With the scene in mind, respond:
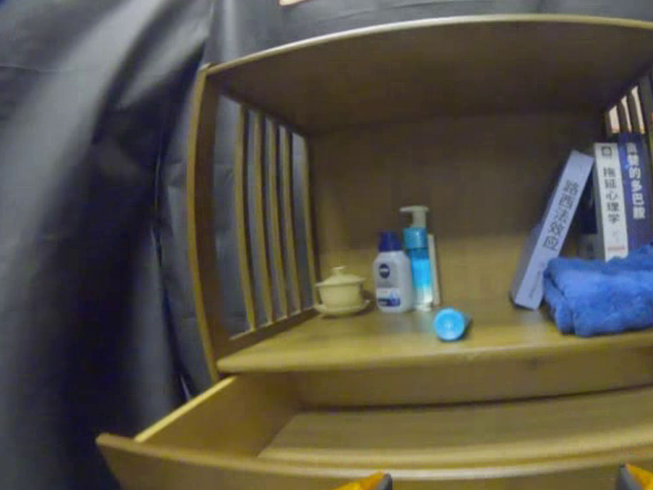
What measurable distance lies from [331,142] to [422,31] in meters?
0.33

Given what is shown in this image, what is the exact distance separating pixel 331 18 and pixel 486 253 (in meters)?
0.67

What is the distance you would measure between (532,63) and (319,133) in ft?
1.28

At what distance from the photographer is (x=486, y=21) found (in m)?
0.40

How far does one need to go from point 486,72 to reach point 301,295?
1.588 ft

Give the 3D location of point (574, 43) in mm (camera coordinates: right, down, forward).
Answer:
(264, -308, 417)

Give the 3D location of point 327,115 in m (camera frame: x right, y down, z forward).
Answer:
(-0.016, -0.258, 0.728)

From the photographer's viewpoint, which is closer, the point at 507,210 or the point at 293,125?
the point at 507,210

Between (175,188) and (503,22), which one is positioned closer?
(503,22)

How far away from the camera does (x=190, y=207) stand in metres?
0.48

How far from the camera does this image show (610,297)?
12.79 inches

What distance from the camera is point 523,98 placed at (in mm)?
614

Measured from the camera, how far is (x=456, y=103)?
66.4cm

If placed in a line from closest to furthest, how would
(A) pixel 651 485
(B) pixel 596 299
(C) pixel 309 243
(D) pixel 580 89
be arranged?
(A) pixel 651 485, (B) pixel 596 299, (D) pixel 580 89, (C) pixel 309 243

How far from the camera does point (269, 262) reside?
0.66 meters

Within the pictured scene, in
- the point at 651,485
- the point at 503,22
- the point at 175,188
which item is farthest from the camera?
the point at 175,188

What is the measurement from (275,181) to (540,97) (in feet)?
1.50

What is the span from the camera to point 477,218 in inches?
25.92

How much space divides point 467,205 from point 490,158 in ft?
0.32

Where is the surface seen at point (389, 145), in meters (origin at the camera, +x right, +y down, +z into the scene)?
(0.094, -0.195, 0.713)

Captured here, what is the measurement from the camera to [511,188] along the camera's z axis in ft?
2.09

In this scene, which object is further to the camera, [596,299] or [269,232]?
[269,232]

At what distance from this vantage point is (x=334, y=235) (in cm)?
74.8
